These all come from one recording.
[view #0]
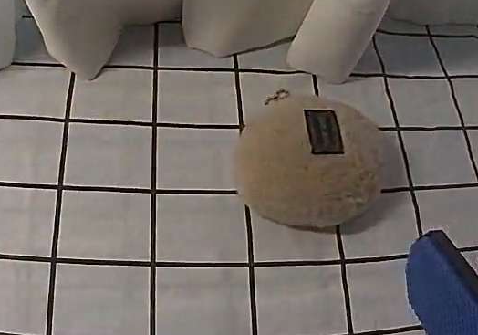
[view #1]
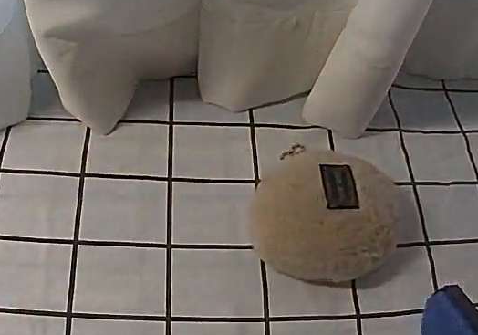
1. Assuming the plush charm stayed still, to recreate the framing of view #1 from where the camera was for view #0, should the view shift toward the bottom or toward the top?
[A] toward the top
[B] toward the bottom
A
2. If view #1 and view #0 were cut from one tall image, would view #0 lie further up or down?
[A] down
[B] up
A
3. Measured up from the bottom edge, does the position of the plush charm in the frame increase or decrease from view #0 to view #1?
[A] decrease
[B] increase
A
